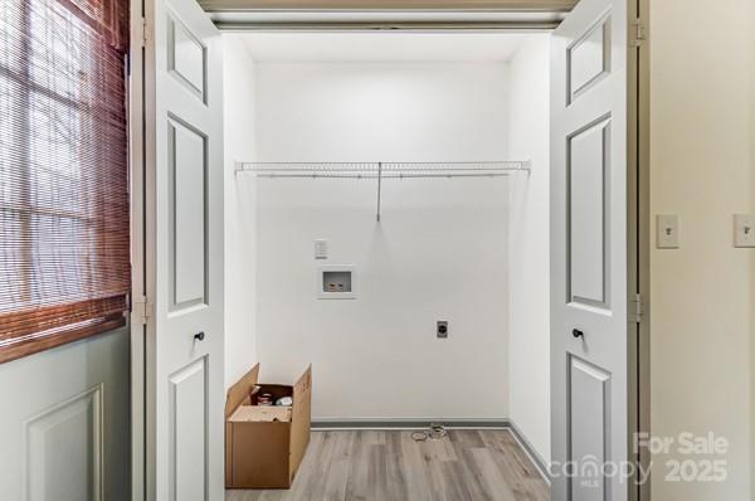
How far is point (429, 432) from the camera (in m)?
3.014
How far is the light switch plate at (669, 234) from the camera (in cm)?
135.6
